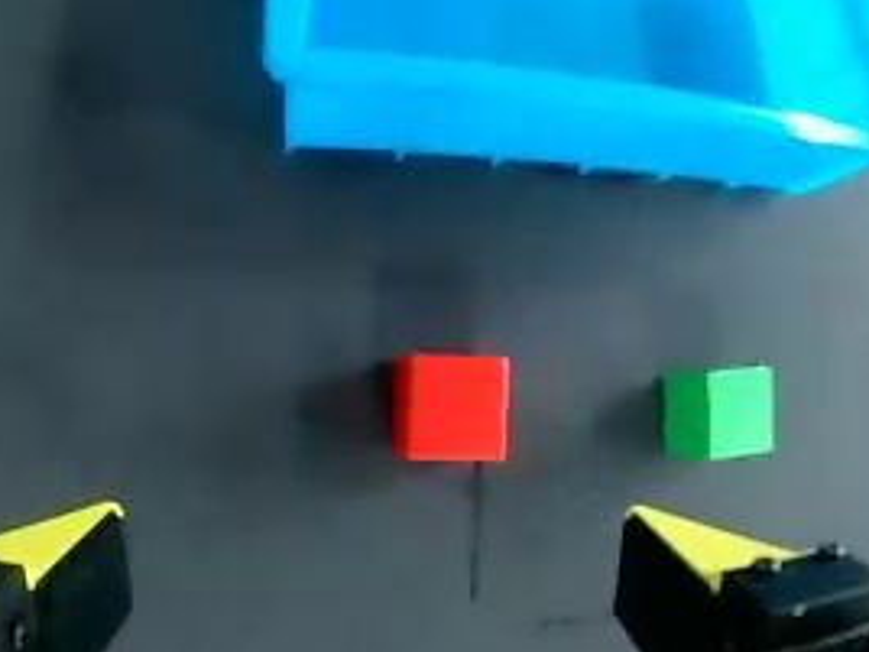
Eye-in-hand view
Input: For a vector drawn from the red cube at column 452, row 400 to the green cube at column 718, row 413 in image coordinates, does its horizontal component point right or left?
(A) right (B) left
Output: A
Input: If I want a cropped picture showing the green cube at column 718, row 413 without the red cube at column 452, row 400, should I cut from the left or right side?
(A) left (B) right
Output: A
